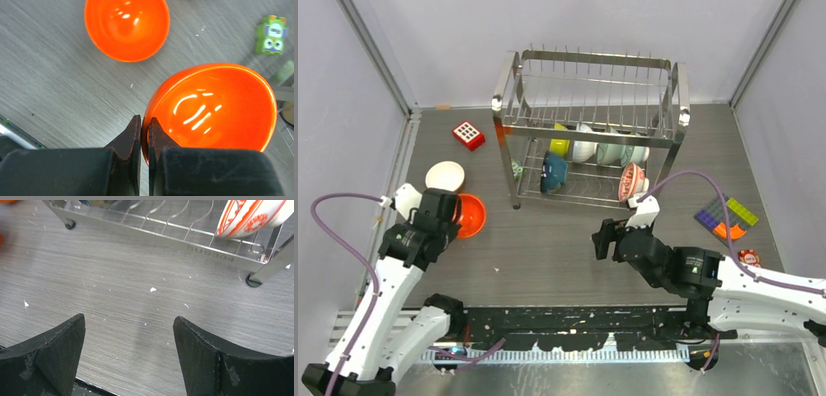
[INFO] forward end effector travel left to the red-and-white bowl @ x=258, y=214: 110 mm
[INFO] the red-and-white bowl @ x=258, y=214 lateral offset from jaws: 139 mm right
